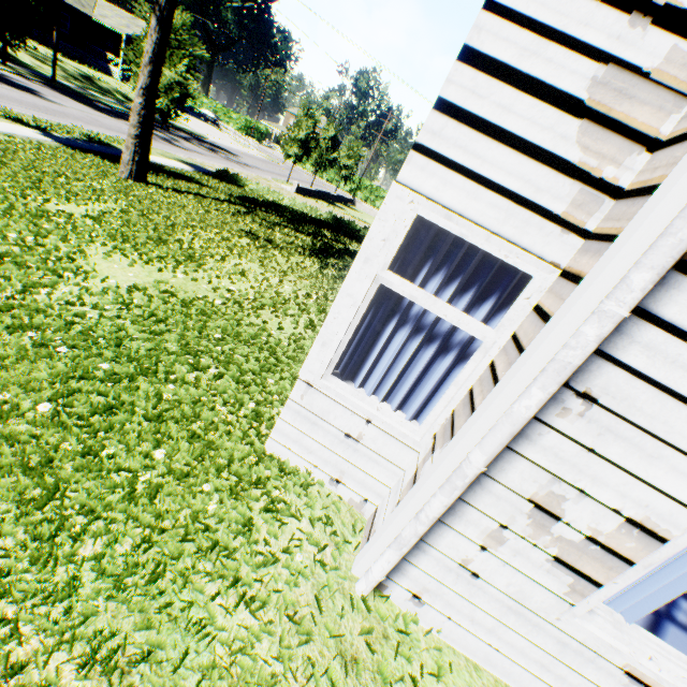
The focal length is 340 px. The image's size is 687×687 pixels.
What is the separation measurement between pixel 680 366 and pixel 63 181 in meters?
12.1

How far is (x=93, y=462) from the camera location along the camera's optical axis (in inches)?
100

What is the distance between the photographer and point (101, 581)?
2031 millimetres

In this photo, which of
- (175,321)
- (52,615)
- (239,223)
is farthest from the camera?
(239,223)

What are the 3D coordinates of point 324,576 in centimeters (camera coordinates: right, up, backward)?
(-14, -169, -249)

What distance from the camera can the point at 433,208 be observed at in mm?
2154

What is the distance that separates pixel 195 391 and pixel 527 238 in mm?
3136

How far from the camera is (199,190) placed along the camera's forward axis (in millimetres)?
14719

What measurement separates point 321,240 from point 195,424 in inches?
436

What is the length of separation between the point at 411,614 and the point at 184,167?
869 inches

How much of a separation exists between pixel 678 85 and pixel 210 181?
19.9 m

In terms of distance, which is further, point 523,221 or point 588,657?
point 588,657

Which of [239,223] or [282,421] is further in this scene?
[239,223]

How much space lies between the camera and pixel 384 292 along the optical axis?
8.98 feet

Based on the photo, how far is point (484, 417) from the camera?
191 cm

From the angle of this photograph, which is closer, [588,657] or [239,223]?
[588,657]

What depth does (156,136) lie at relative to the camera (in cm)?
2347

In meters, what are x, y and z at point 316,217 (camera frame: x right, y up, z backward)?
(-1.51, 6.97, -18.97)

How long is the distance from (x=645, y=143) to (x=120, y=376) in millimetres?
4303

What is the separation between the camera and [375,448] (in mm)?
2850

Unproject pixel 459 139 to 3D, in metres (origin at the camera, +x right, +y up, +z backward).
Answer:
(0.68, 1.19, -2.00)

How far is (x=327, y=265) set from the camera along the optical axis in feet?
34.4

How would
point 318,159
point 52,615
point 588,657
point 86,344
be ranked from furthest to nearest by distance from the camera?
point 318,159 → point 86,344 → point 588,657 → point 52,615
